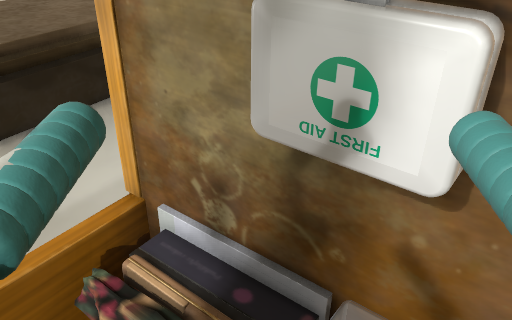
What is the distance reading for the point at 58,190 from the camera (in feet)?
0.293

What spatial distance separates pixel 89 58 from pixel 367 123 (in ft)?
3.664

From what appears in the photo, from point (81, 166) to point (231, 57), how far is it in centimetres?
25.9

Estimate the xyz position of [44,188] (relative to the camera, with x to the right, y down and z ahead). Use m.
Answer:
(-0.039, 0.005, 0.085)

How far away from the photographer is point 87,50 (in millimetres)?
1259

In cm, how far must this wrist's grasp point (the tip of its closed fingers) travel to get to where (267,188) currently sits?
25.4

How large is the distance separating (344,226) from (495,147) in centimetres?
25.9

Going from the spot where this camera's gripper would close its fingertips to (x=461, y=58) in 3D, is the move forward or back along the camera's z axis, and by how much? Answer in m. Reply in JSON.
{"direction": "forward", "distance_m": 0.083}

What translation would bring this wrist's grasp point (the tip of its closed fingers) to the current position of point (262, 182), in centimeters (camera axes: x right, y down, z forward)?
(0.1, 0.2, 25.4)

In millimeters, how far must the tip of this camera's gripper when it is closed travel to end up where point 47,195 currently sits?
62

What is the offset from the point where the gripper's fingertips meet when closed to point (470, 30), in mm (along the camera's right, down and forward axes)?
(91, -75, 76)

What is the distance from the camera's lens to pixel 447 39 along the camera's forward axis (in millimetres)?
212

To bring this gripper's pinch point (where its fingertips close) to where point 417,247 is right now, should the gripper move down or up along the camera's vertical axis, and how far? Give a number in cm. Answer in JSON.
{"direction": "down", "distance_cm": 4.4}

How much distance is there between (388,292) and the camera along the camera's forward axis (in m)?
0.350

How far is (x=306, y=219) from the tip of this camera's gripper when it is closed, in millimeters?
246

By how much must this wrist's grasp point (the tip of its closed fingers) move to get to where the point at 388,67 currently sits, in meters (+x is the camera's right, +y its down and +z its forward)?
(0.063, -0.064, 0.106)

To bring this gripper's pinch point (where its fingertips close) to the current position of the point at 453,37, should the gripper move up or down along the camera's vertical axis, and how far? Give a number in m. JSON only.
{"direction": "up", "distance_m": 0.073}

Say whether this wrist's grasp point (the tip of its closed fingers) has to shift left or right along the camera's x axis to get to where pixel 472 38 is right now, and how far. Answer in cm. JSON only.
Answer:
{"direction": "right", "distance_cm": 9.2}

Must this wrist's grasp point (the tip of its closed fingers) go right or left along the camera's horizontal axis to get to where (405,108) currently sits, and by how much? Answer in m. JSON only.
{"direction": "right", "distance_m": 0.073}

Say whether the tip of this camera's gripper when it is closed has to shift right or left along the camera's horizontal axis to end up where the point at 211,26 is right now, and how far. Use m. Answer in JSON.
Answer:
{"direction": "left", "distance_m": 0.038}
